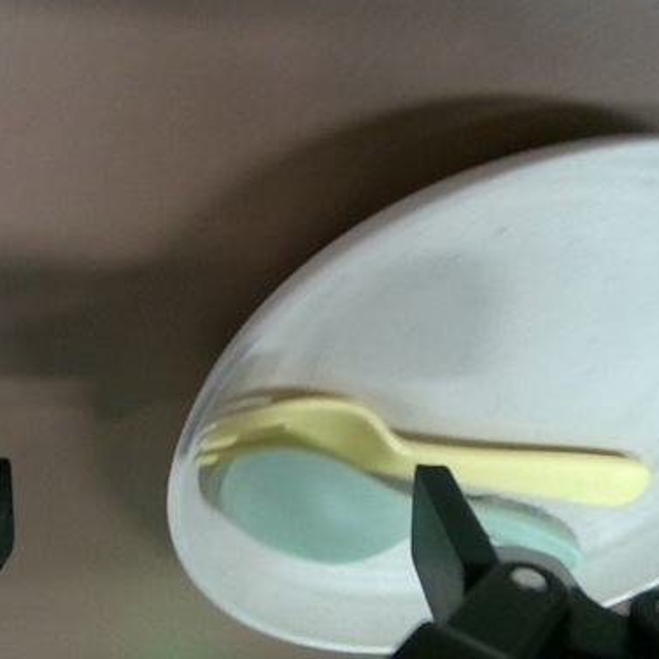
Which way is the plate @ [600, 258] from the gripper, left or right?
right
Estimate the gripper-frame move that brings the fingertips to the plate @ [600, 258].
right: 0.100 m / up: 0.058 m / forward: 0.017 m
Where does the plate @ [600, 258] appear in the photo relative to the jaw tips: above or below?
above
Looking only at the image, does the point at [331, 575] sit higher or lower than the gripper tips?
lower
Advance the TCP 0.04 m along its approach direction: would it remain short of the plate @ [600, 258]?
no
